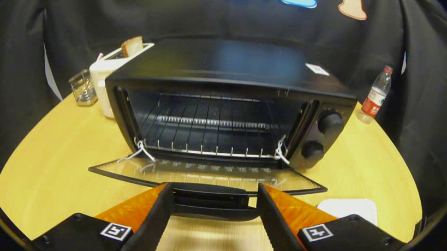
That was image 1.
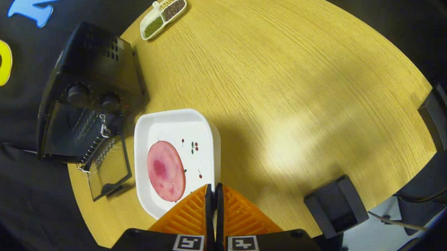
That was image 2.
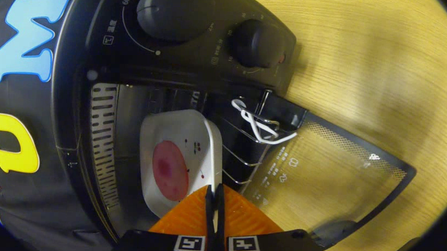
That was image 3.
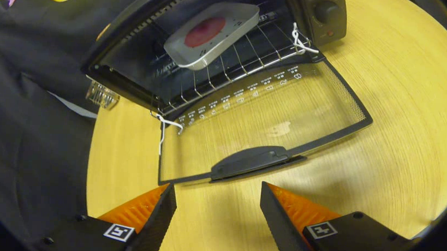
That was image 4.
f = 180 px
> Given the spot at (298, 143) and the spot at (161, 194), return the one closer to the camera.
spot at (161, 194)
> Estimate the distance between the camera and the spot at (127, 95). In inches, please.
9.1
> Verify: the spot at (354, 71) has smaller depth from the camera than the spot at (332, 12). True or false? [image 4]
false
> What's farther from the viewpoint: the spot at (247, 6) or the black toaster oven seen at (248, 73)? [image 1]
spot at (247, 6)
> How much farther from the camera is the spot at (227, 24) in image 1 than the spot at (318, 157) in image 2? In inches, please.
14.9
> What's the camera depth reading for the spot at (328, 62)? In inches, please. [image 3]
4.9
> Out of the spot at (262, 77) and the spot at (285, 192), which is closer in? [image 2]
spot at (285, 192)
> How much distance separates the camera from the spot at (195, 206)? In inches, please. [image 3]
4.3
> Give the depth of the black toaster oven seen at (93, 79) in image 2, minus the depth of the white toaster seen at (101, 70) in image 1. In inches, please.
-3.6
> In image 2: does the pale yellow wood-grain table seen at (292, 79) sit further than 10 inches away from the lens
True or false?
false
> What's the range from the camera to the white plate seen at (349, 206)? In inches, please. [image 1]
8.6
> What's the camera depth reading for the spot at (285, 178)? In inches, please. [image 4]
6.7
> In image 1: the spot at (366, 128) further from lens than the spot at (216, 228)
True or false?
true
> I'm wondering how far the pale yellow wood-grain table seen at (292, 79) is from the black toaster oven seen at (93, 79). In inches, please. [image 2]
10.8
